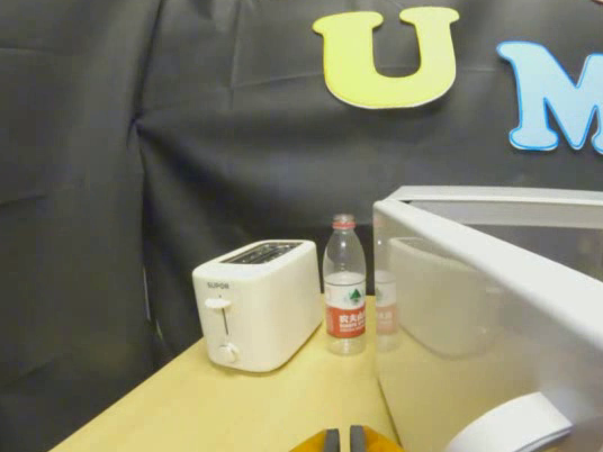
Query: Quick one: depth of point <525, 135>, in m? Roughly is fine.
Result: 0.67
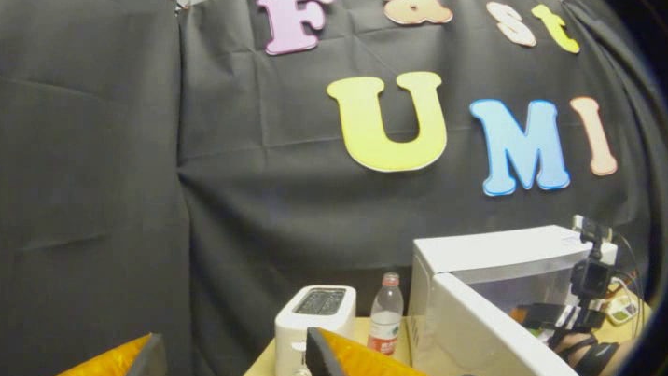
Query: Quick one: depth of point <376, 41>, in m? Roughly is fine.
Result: 0.90
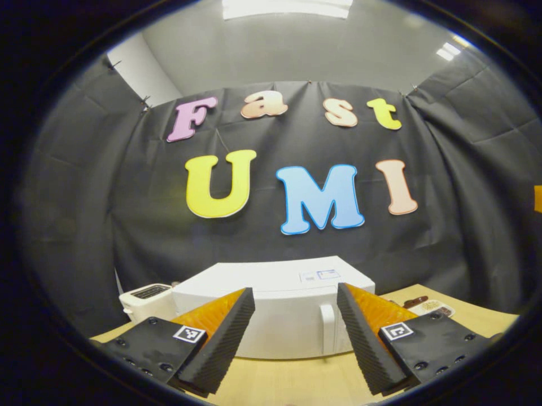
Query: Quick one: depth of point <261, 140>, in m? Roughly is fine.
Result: 0.82
